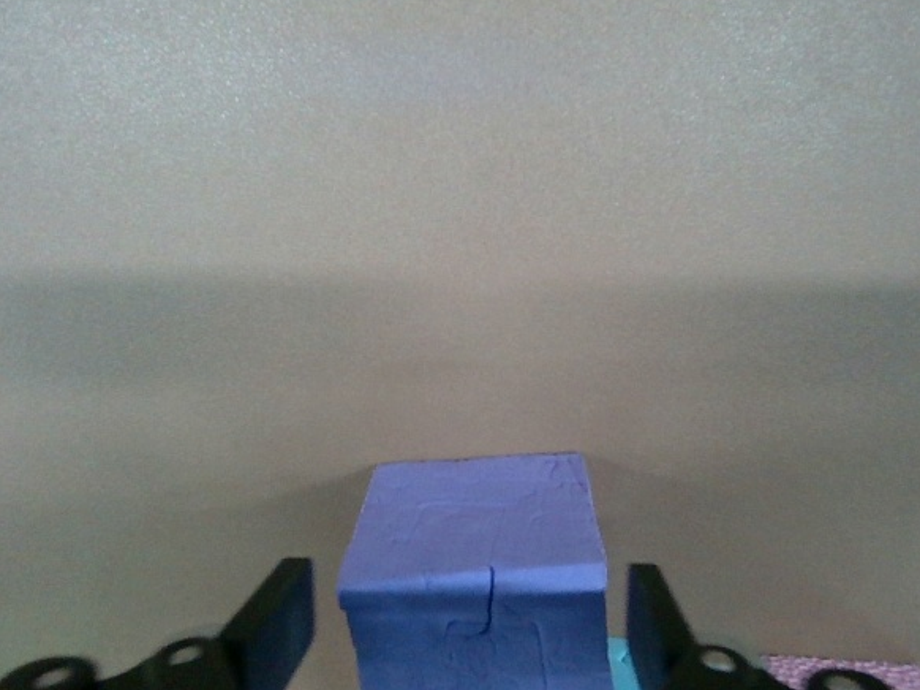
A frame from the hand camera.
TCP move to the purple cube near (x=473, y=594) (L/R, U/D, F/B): 0.1 inches to the right, 0.6 inches up, 1.2 inches back.
